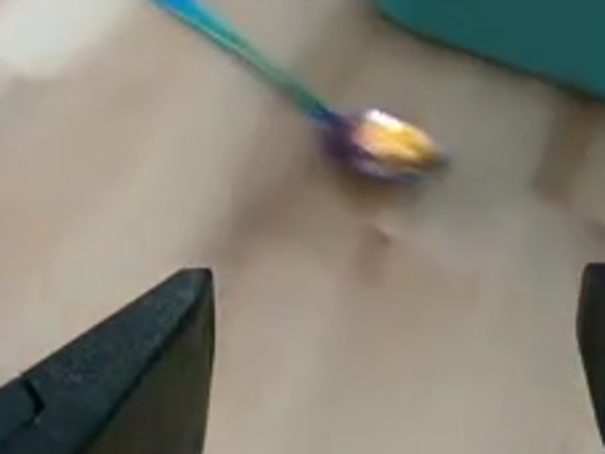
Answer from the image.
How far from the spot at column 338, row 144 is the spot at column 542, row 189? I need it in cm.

Close to 7.9 cm.

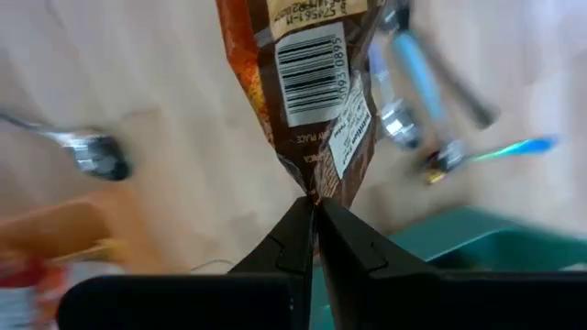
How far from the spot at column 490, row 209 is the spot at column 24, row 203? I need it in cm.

Close to 46.7 cm.

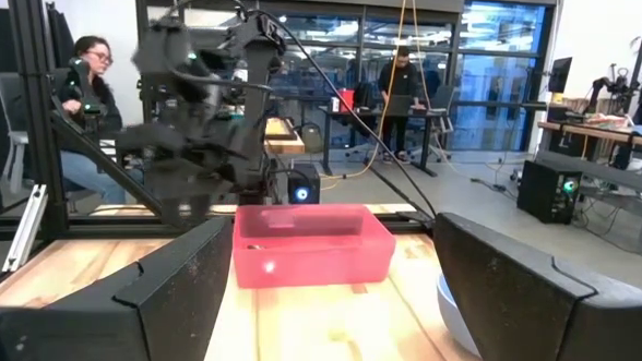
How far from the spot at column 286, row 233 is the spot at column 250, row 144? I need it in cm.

Close to 31.4 cm.

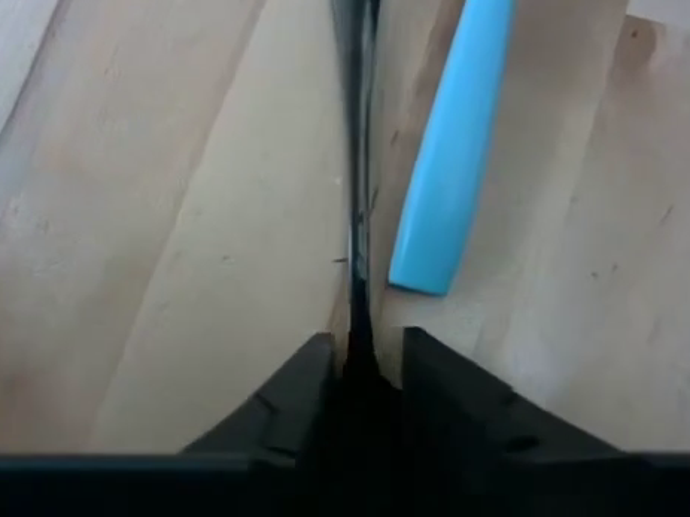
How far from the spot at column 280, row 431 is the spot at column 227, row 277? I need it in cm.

Close to 4.4 cm.

